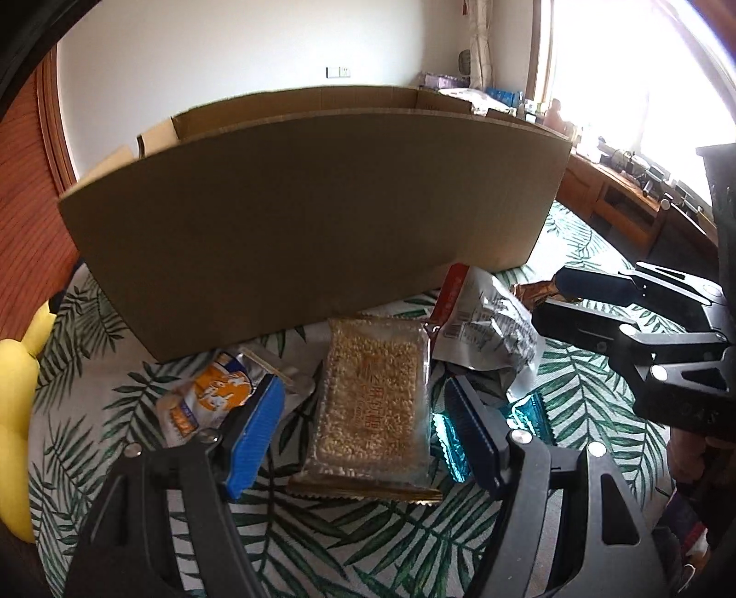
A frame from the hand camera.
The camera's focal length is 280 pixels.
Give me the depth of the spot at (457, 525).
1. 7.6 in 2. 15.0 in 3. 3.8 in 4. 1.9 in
3
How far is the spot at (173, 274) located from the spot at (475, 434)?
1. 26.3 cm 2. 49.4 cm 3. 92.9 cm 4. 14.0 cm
4
